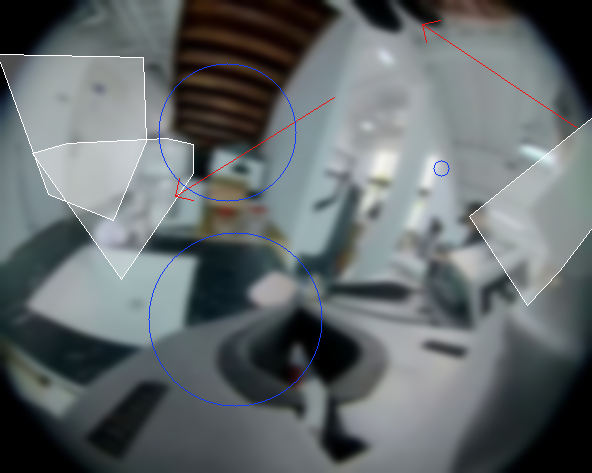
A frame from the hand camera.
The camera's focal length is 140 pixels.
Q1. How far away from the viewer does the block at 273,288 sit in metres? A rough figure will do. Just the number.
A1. 0.36

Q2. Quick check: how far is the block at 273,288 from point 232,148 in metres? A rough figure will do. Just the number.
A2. 1.38

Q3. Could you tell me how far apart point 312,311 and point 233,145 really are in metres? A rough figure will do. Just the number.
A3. 1.56

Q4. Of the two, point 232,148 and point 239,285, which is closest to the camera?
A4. point 239,285

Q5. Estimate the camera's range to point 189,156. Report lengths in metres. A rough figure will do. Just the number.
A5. 1.12

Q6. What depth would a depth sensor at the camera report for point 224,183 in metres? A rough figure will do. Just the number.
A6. 1.04

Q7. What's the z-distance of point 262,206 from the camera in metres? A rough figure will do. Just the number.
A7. 1.60

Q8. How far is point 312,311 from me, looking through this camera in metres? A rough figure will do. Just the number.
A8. 0.09

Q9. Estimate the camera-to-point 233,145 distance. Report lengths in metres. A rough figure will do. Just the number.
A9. 1.16

